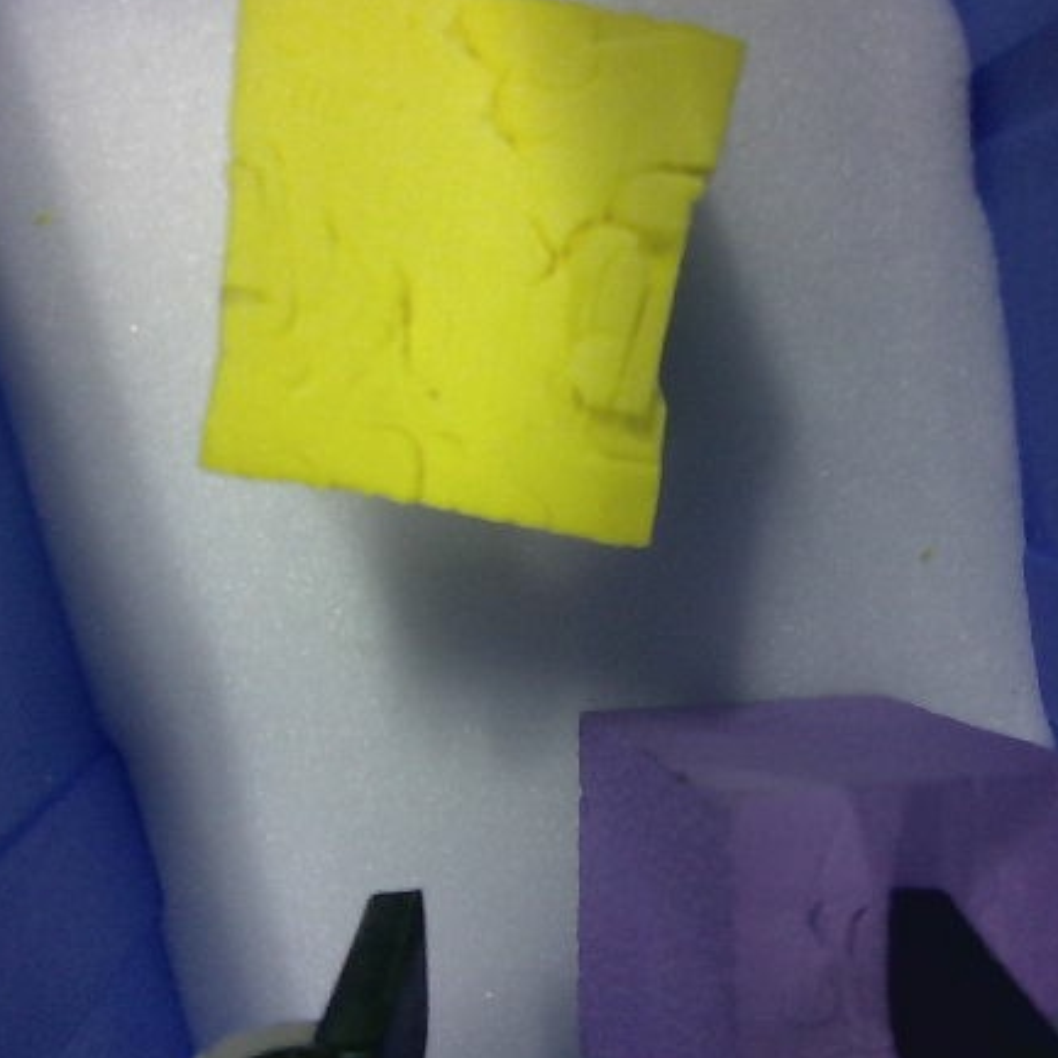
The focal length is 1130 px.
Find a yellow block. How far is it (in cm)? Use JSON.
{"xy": [463, 269], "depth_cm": 13.3}
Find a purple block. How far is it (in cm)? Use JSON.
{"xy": [831, 905], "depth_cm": 13.5}
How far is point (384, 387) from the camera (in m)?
0.135
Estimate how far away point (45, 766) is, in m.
0.185
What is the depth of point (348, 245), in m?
0.132
